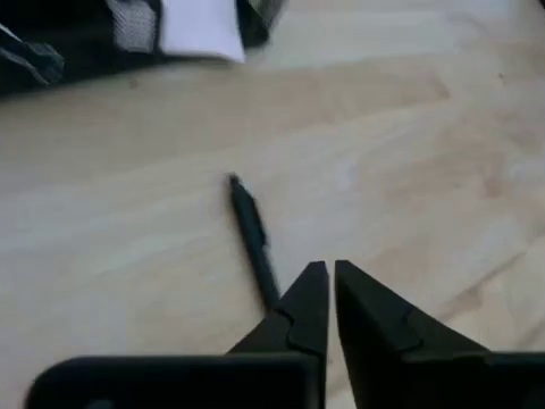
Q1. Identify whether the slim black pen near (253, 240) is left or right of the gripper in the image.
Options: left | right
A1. left

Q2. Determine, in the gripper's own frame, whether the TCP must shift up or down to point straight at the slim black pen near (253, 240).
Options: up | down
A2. down

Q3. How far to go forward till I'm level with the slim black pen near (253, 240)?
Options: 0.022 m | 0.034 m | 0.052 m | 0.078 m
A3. 0.078 m

